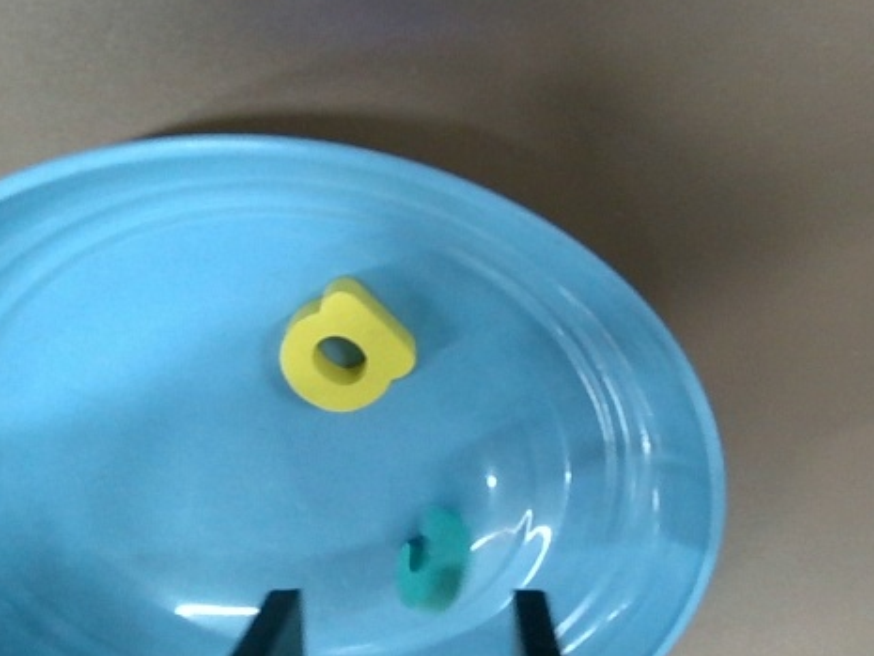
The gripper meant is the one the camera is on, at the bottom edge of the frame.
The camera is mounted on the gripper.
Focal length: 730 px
Operator: Please estimate the fingertips' distance from the blue plate at (70, 363). Roughly is fine.
Robot: Something like 93 millimetres.
